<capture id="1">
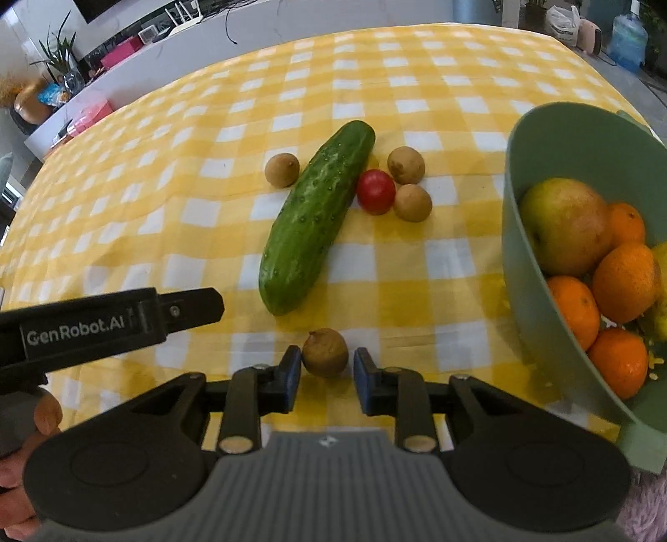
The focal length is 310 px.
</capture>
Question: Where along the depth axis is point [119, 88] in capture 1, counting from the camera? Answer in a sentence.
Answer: Seen from the camera, point [119, 88] in capture 1 lies at a depth of 1287 mm.

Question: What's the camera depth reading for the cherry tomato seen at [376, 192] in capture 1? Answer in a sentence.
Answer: The camera sees the cherry tomato seen at [376, 192] in capture 1 at a depth of 192 mm.

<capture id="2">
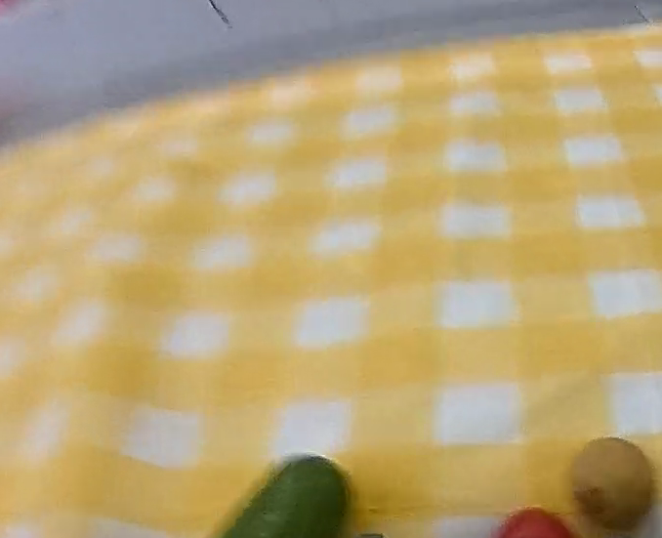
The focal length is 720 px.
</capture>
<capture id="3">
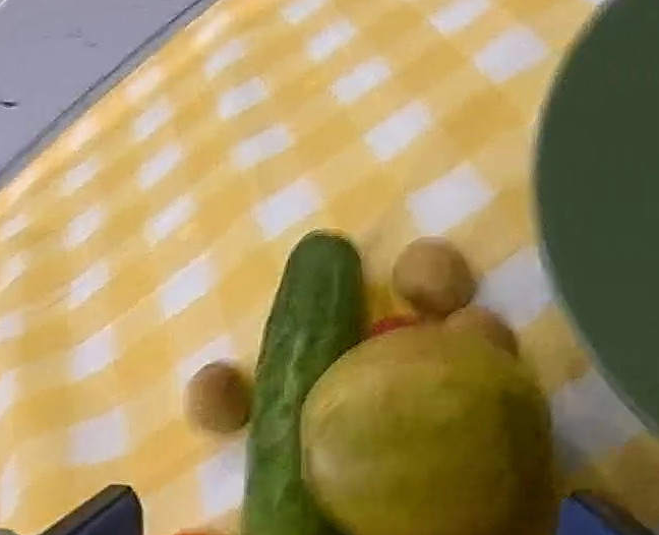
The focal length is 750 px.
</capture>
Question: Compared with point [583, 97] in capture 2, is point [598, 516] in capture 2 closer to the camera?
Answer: Yes

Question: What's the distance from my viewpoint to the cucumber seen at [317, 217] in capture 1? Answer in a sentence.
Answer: Looking through the camera, the cucumber seen at [317, 217] in capture 1 is about 179 mm away.

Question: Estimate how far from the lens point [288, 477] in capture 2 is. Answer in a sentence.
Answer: The z-distance from the camera to point [288, 477] in capture 2 is 217 mm.

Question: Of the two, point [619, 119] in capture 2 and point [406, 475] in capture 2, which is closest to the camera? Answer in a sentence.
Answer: Between point [619, 119] in capture 2 and point [406, 475] in capture 2, the lens is nearest to point [406, 475] in capture 2.

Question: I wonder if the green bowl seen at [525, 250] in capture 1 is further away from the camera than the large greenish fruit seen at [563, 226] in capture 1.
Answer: No

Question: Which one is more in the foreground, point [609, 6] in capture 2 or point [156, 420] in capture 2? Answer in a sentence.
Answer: Looking at point [609, 6] in capture 2 and point [156, 420] in capture 2, what sits nearer the lens is point [156, 420] in capture 2.

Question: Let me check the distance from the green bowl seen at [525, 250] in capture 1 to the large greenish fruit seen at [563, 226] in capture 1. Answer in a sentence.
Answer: Going straight from the green bowl seen at [525, 250] in capture 1 to the large greenish fruit seen at [563, 226] in capture 1 covers 61 mm.

